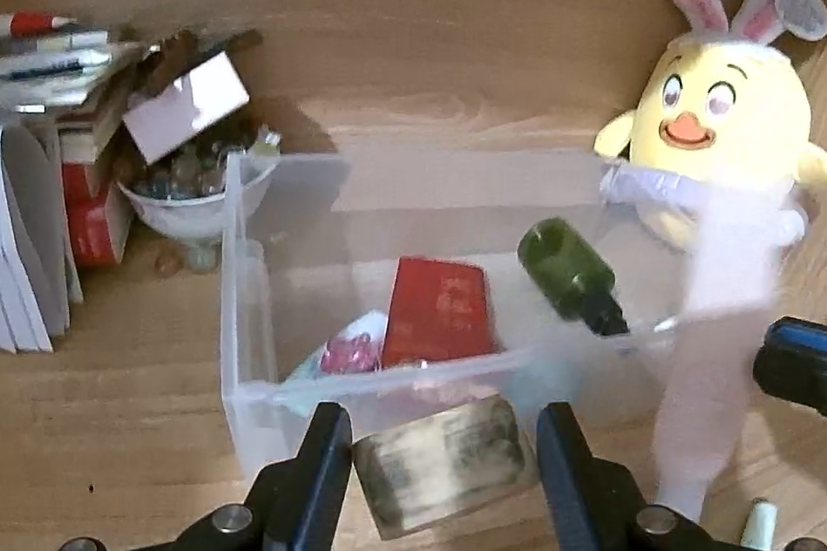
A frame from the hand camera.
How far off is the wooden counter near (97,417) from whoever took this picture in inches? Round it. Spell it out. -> nine inches
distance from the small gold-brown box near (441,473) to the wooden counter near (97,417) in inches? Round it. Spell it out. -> eight inches
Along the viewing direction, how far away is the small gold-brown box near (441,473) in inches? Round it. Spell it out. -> five inches
